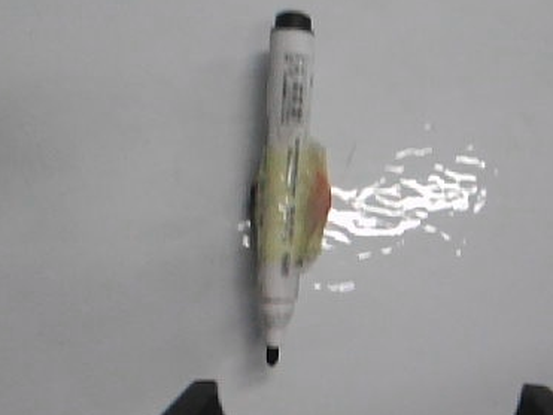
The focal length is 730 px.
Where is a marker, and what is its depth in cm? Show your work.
Location: (294, 194)
Endpoints: (292, 11), (292, 312)
Size in pixels = 312 − 11 = 301 px
Real size ≈ 10.6 cm
Distance from the camera = focal length × real size ÷ size in pixels = 730 × 10.6 ÷ 301 = 25.7 cm
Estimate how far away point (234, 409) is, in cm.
28.6
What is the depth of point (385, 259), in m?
0.30
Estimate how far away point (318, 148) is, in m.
0.28
